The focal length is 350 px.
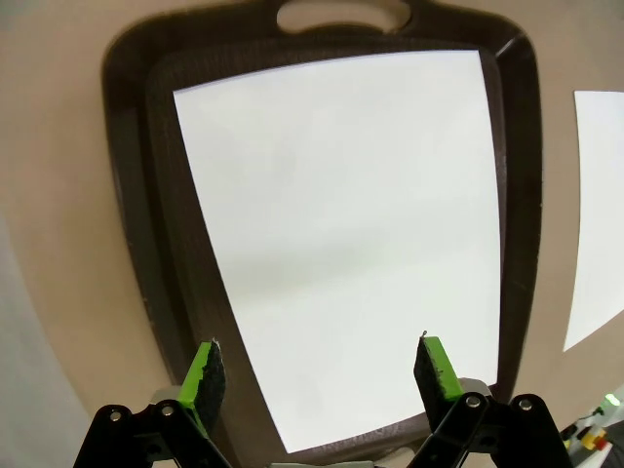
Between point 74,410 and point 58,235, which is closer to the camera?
point 58,235

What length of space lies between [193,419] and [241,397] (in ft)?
0.564

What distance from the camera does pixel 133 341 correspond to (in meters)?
0.228

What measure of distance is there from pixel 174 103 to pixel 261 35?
65 millimetres

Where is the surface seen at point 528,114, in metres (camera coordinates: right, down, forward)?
(0.161, -0.092, 0.216)

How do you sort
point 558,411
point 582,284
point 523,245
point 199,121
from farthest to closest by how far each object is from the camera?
point 558,411 > point 582,284 > point 523,245 > point 199,121

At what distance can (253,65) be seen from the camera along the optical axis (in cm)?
18.8

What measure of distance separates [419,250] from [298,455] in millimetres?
213

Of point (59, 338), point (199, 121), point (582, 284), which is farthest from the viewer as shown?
point (582, 284)

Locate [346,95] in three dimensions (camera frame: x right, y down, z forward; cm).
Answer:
(2.1, -8.8, 20.4)

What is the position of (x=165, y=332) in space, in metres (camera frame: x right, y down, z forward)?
(-0.092, 0.060, 0.205)

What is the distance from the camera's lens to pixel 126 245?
20.9 centimetres

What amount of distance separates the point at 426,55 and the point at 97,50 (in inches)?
8.38

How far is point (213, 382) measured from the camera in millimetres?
118

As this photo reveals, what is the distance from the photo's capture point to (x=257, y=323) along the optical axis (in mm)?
235

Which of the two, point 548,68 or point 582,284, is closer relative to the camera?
point 548,68

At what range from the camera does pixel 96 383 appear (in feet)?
0.757

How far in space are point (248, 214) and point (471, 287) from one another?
0.601 feet

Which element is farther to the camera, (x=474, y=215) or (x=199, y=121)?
(x=474, y=215)

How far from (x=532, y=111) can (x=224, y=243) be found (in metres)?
0.238

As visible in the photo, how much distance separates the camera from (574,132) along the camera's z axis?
254mm

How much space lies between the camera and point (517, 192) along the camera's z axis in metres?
0.241

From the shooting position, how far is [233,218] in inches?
8.35
